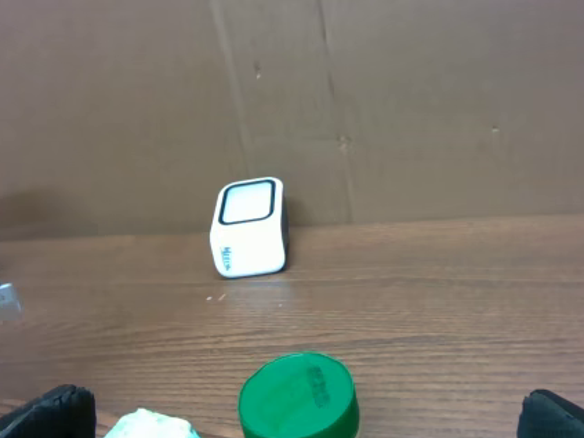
the green-lidded jar lateral offset from jaws: left 0.6 cm
